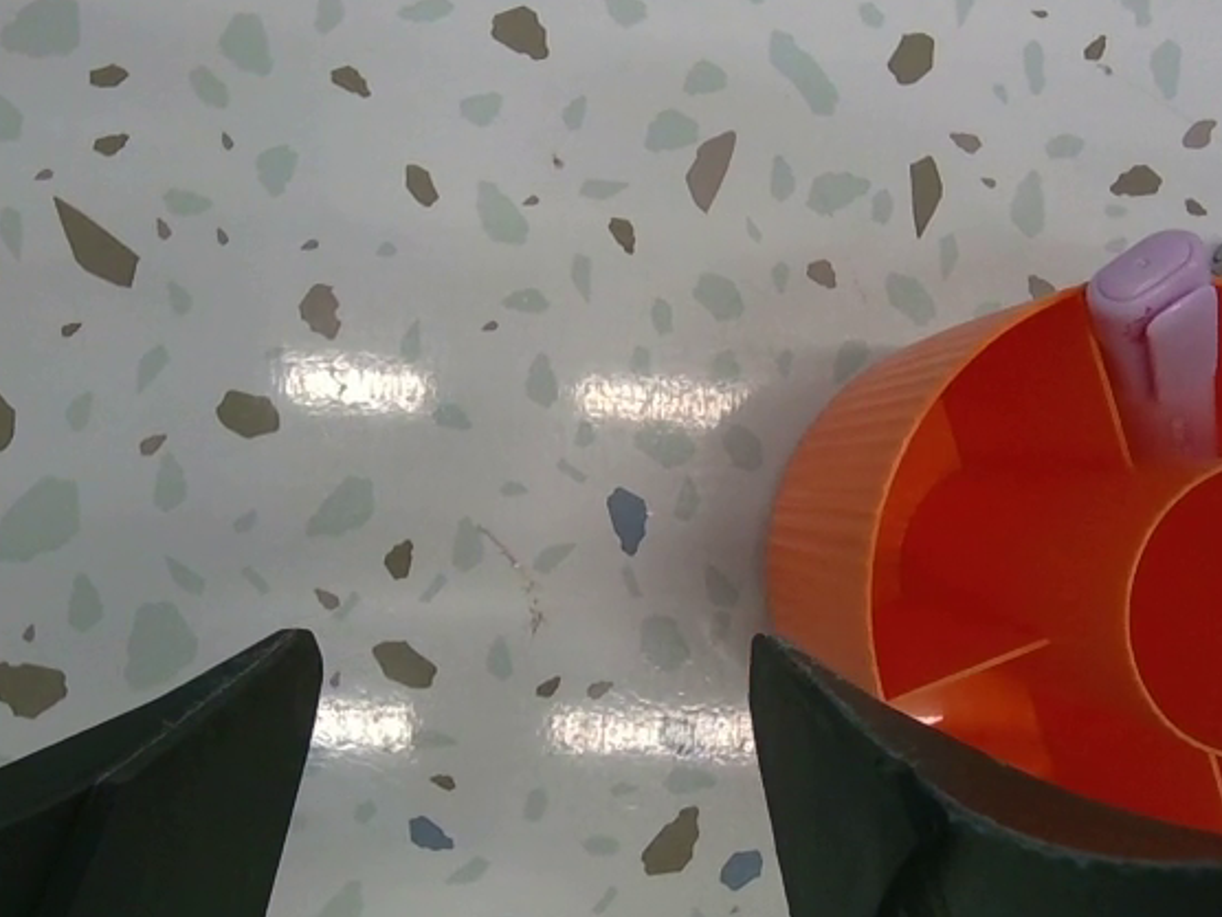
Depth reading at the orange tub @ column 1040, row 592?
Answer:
7.7 in.
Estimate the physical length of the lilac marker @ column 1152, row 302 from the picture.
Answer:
1.9 in.
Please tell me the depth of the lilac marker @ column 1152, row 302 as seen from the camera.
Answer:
6.8 in.
